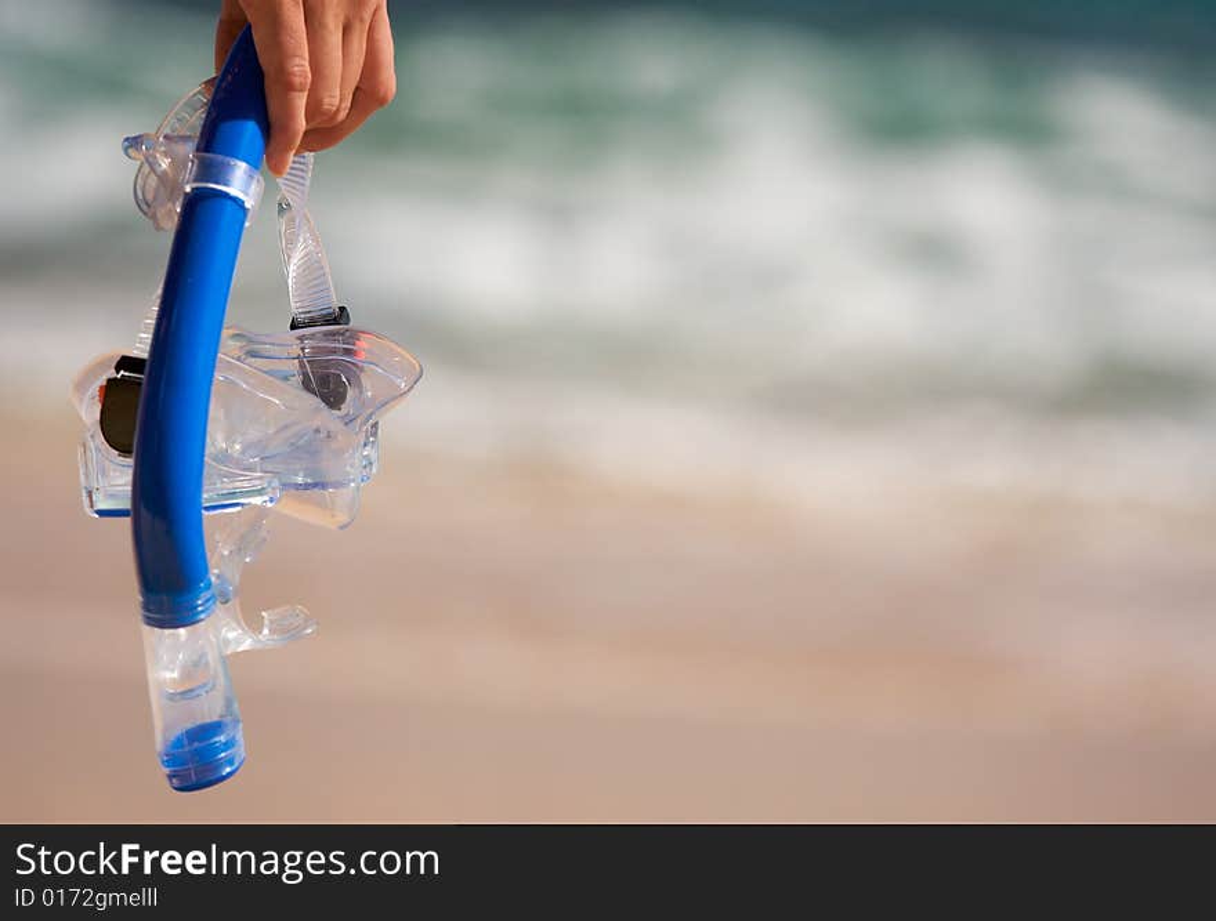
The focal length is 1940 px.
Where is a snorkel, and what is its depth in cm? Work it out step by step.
Position in the image: (224, 414)
Opposite edges: (202, 784), (246, 28)
Size in pixels = √((246 - 202)² + (784 - 28)²) = 757 px
Actual size ≈ 32.0 cm
Distance = focal length · actual size / size in pixels = 1940 · 32.0 / 757 = 82.0 cm
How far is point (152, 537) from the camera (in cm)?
77.6
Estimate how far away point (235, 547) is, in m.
0.877
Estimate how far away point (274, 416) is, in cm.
86.7
